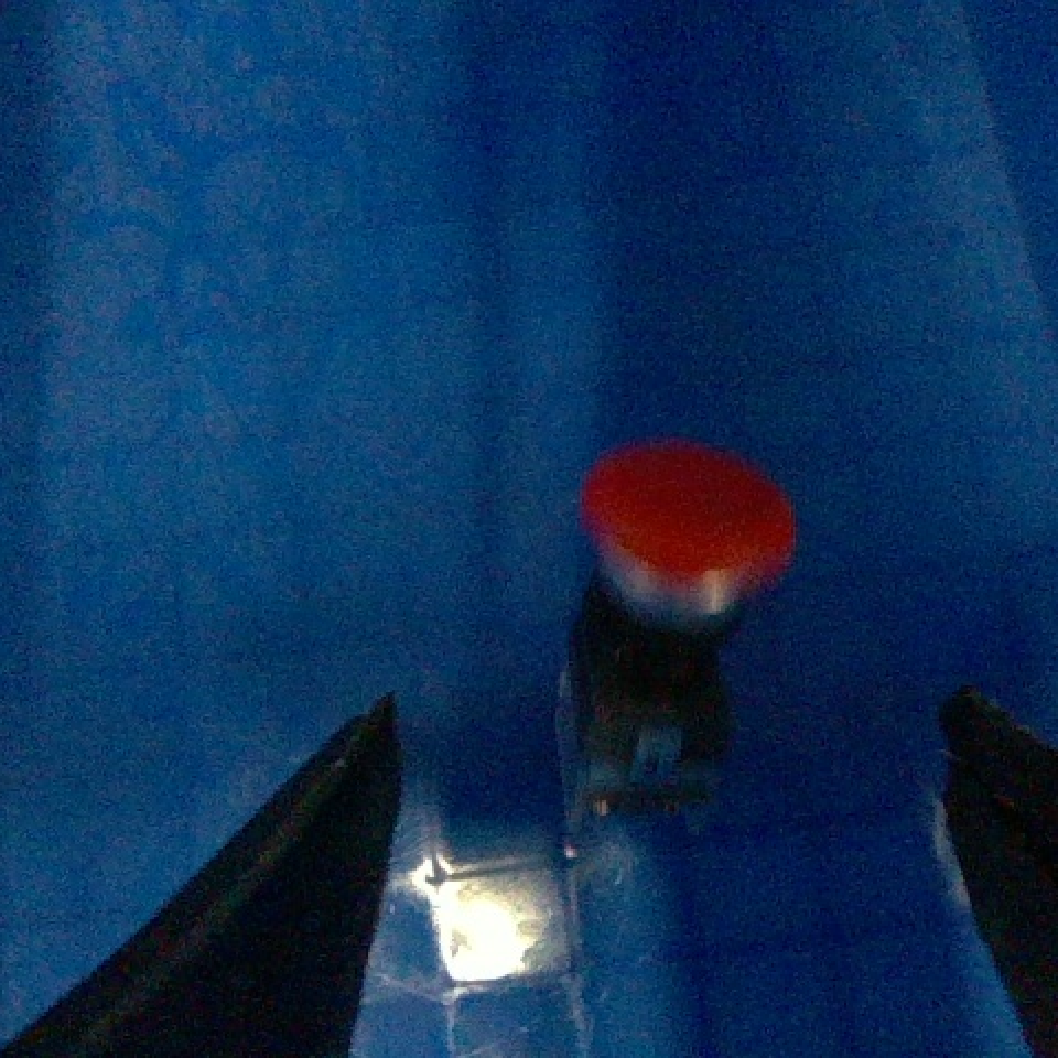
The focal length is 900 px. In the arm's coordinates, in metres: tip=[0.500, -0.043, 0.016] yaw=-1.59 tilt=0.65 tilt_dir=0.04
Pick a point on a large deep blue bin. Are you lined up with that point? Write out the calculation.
Large deep blue bin: at (267, 309)
Spot straight below the gripper: (654, 727)
Offset right in the image ≈ -0.103 m
Offset up in the image ≈ 0.111 m
Image right, in the arm's axes = (cos(yaw), sin(yaw)) = (cos(-1.59), sin(-1.59)) = (-0.019, -1.000)
Image up, in the arm's axes = (-sin(yaw), cos(yaw)) = (1.000, -0.019)
Move = offset right × image right + offset up × image up = -0.103 × (-0.019, -1.000) + 0.111 × (1.000, -0.019) = (0.113, 0.101) m
Goal = tip + move = (0.500, -0.043) + (0.113, 0.101) = (0.613, 0.058) m
Distance to move = √(0.113² + 0.101²) = 0.152 m
Lined up (within 0.02 m)? 0.152 ≥ 0.02, so no
